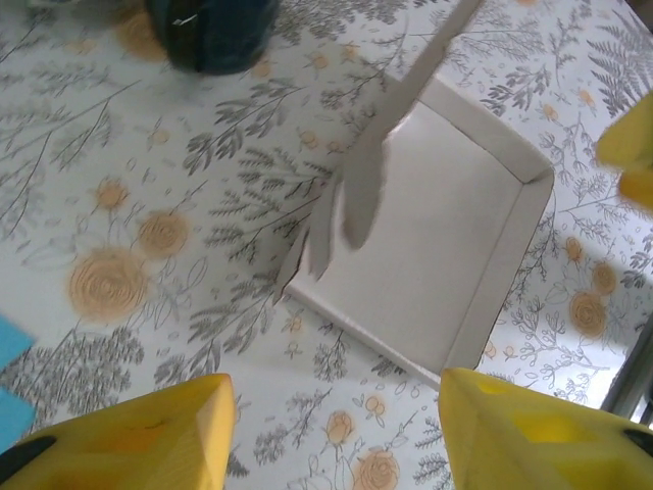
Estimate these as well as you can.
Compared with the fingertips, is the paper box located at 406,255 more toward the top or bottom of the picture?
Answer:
Top.
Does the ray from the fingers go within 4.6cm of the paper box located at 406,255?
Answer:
No.
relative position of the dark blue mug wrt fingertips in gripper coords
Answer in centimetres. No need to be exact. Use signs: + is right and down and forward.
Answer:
(-7, -8, 19)
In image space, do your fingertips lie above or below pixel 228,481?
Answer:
Above.
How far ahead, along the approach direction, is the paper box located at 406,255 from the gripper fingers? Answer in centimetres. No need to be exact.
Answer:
19
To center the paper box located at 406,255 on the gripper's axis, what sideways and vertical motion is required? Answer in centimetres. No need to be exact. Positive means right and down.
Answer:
(5, 6)
